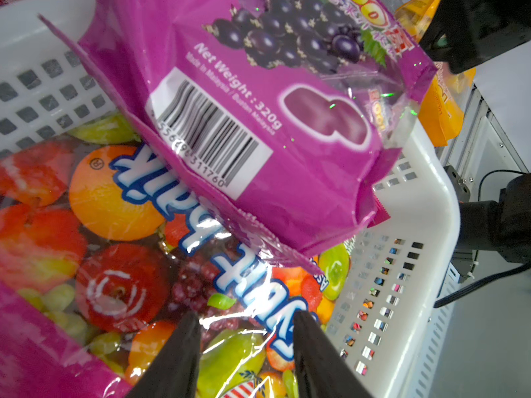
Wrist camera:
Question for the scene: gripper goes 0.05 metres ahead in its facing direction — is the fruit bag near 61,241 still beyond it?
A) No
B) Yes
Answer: A) No
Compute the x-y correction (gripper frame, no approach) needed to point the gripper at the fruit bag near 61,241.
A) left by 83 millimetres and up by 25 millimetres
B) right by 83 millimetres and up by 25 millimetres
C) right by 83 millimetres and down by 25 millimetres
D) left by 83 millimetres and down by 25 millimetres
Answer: A) left by 83 millimetres and up by 25 millimetres
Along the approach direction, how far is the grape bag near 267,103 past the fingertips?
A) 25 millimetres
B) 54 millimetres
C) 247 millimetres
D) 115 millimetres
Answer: A) 25 millimetres
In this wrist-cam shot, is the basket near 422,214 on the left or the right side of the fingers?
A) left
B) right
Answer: B) right
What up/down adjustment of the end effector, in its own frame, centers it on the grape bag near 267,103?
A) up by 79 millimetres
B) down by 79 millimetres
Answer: A) up by 79 millimetres
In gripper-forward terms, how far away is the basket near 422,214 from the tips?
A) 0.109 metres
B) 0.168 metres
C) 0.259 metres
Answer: A) 0.109 metres
